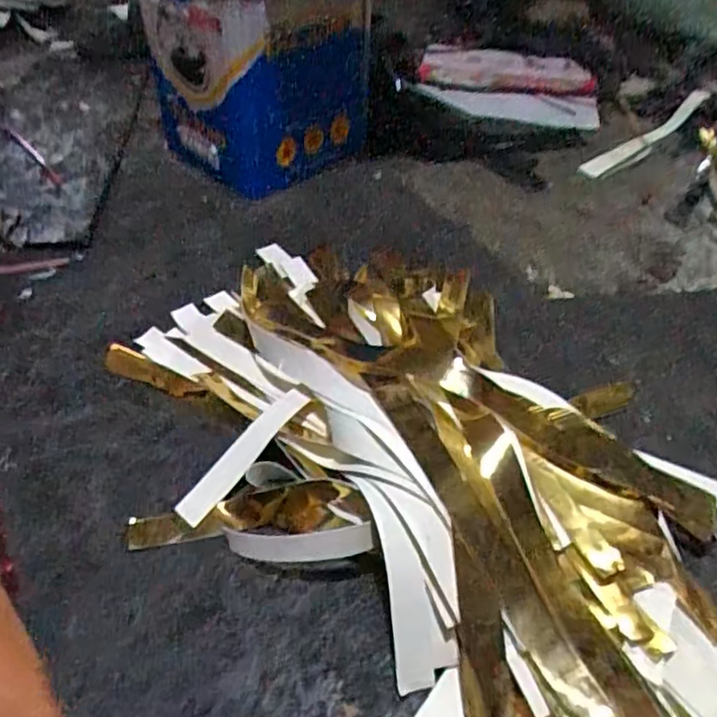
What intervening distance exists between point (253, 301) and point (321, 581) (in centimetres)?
32.9

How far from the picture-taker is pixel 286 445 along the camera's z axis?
1.889 ft

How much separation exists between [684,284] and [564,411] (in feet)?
1.11

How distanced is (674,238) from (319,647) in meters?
0.71

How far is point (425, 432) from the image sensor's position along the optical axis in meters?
0.56

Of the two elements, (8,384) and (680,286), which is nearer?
(8,384)

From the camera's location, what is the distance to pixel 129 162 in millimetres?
875

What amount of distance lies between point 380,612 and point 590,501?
191 millimetres

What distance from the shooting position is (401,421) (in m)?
0.57

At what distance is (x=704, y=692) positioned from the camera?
443mm

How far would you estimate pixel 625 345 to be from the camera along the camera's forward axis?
2.333 ft

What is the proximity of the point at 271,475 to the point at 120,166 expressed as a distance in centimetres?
54.2

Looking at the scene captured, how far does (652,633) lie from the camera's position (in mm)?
455

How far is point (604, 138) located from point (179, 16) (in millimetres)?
668

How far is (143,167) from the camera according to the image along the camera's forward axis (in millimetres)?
871

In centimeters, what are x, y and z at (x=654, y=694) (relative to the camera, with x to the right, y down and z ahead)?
(19.1, 21.7, 42.1)

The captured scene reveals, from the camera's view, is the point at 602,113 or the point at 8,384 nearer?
the point at 8,384

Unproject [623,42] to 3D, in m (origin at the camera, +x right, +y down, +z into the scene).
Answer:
(0.472, -0.562, 1.134)

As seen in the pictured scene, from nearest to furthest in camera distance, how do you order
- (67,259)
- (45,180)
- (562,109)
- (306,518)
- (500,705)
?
(500,705), (306,518), (67,259), (45,180), (562,109)

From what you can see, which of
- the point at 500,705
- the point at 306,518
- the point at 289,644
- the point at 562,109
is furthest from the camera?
the point at 562,109

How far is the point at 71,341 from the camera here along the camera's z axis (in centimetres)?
70.3

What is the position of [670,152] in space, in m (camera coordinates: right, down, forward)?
(0.496, -0.328, 1.018)

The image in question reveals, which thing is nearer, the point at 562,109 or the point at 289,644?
the point at 289,644
